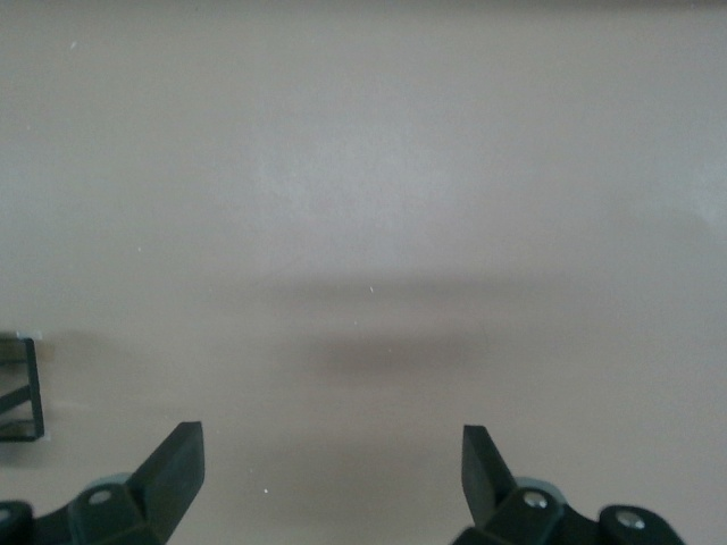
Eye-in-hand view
Prompt: How far away does the point at (365, 351) sit from the point where this was shot? Use a full sentence.
Response: Seen from the camera, the point at (365, 351) lies at a depth of 543 mm.

Prompt: How far away does the point at (349, 228) sit from the point where this was shot? Use a full sentence.
Response: Seen from the camera, the point at (349, 228) lies at a depth of 526 mm.

Prompt: How far away does the point at (156, 140) sit from the point where this was shot? Use a full sentence.
Response: Seen from the camera, the point at (156, 140) lies at a depth of 516 mm.

Prompt: How far away does the point at (243, 21) sit from the point where this was shot? Use a full sentence.
Response: Seen from the camera, the point at (243, 21) lies at a depth of 500 mm.

